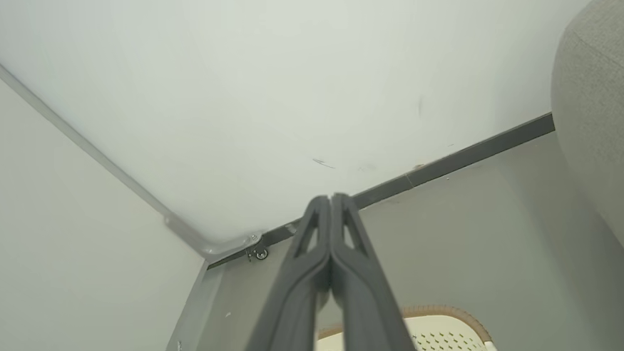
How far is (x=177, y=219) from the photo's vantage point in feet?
3.559

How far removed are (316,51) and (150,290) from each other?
733 mm

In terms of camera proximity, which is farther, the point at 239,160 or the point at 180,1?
the point at 239,160

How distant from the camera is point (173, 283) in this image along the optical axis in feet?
3.219

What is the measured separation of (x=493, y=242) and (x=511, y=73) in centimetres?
34.2

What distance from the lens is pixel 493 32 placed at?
68.4 cm

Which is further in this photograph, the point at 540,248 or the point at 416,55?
the point at 416,55

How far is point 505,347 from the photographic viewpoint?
50.7cm

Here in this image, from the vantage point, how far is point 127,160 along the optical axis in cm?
99.2

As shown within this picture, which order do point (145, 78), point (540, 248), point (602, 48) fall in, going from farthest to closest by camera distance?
point (145, 78) > point (540, 248) > point (602, 48)

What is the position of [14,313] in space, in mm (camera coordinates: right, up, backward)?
(-589, -270, -646)

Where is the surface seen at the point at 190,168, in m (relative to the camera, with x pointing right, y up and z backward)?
(-0.335, 0.020, -0.977)

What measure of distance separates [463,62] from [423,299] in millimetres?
474

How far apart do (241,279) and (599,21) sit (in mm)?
981

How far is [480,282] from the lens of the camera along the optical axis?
611mm

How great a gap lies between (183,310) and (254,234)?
0.993 ft

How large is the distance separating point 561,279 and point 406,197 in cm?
41.1

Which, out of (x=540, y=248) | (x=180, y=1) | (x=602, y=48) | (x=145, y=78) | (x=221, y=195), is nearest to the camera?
(x=602, y=48)

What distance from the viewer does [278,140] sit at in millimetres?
889

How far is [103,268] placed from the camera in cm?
83.9

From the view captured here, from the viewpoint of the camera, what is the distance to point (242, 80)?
0.809 m

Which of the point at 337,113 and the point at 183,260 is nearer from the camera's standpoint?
the point at 337,113

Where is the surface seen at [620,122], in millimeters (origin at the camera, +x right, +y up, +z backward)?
(292, 51, -332)
